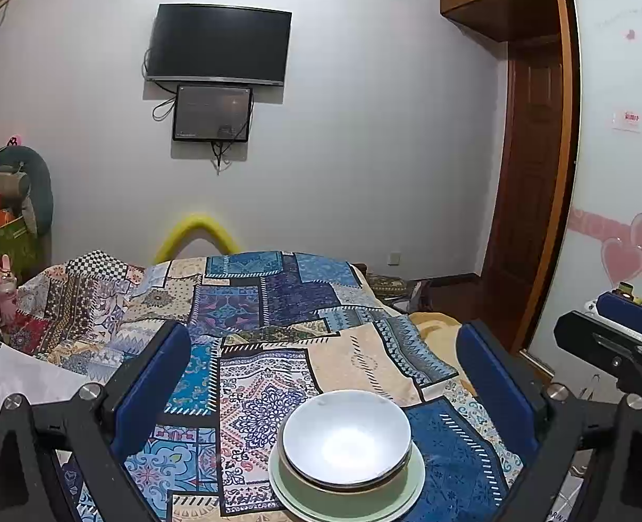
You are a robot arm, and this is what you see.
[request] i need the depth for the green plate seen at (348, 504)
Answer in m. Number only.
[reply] 0.280
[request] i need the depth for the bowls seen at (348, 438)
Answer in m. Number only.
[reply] 0.364
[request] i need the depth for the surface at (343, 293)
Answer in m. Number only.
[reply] 0.929
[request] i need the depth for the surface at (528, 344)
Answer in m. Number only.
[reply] 1.384
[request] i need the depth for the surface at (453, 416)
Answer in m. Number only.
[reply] 0.456
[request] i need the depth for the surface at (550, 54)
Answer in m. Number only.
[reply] 1.470
